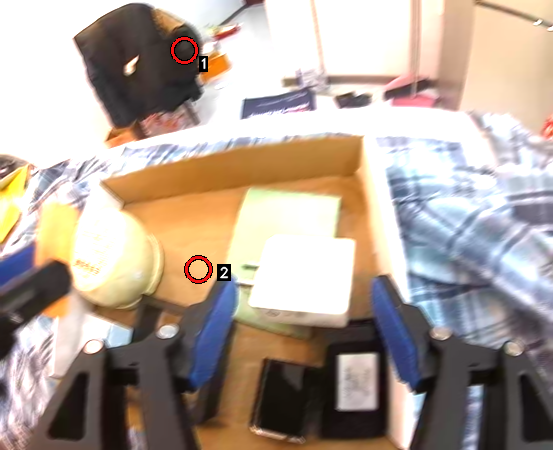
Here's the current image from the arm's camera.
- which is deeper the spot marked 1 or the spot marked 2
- The spot marked 1
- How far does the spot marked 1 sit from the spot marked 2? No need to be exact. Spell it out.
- One thousand two hundred seventy millimetres
